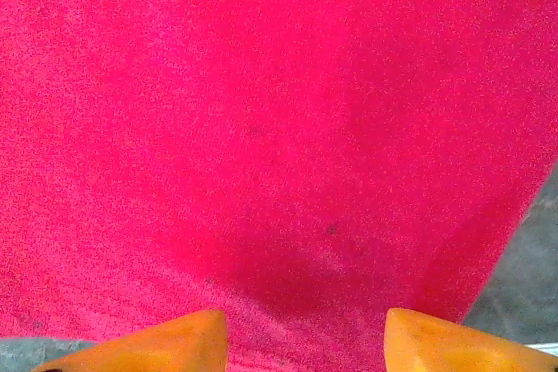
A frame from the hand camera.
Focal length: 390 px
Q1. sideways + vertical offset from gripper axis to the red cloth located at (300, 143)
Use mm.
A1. left: 1 / up: 41

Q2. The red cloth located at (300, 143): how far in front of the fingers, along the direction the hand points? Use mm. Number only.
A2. 14

